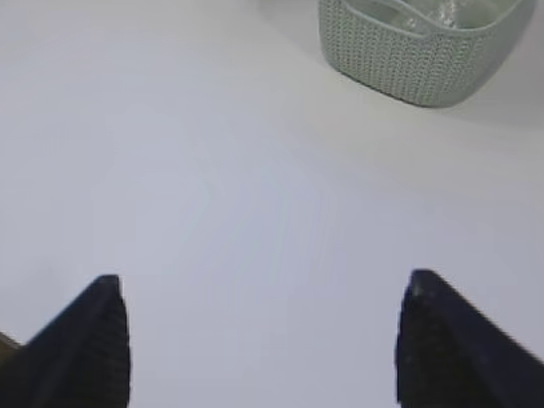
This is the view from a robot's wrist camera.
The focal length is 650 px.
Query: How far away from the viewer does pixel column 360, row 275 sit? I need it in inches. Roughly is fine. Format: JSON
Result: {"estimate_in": 17}
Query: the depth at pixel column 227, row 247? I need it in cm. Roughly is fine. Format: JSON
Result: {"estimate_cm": 45}
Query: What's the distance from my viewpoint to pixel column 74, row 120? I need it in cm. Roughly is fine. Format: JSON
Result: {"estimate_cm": 51}
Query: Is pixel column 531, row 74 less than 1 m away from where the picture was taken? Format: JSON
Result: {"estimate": true}
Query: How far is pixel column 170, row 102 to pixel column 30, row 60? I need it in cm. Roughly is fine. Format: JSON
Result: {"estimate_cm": 13}
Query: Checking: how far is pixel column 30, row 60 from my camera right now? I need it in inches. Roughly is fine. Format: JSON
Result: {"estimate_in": 22}
